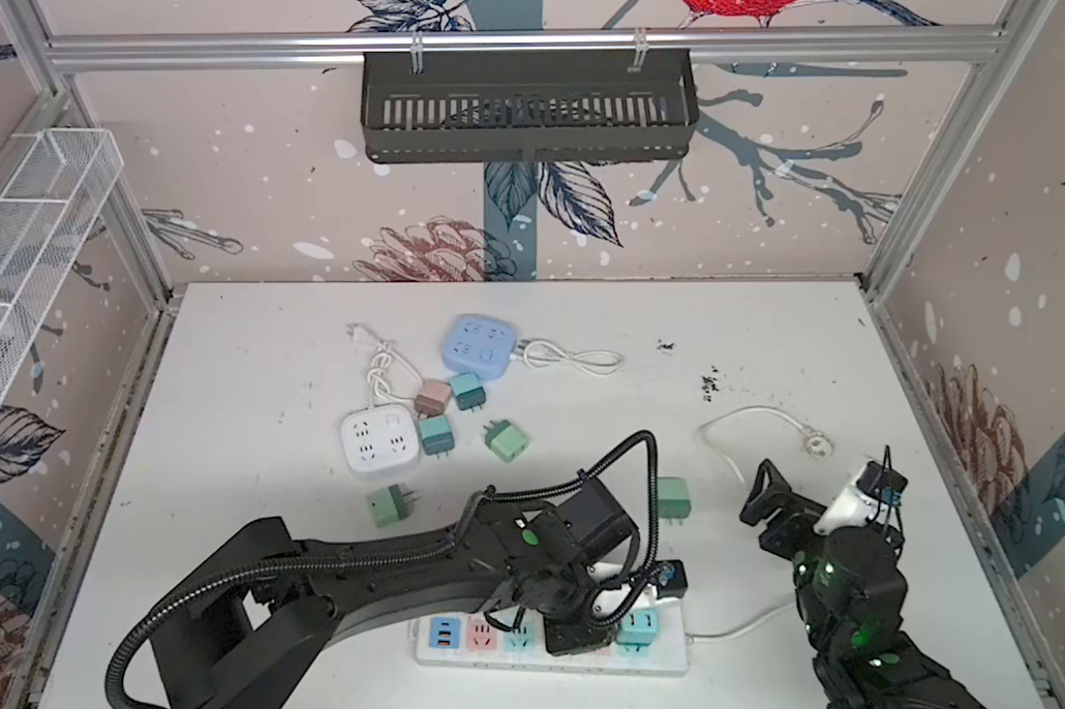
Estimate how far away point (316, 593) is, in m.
0.475
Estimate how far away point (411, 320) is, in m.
1.193
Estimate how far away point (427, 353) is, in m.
1.138
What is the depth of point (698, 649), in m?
0.862
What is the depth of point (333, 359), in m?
1.144
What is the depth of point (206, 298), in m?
1.238
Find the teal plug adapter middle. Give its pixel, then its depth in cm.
(437, 436), 102.4 cm
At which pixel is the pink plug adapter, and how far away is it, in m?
(434, 393), 1.080 m
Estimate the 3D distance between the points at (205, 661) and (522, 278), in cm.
90.8
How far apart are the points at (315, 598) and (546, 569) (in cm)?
21.7
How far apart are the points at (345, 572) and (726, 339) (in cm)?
82.6
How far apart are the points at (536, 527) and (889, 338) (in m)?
0.840
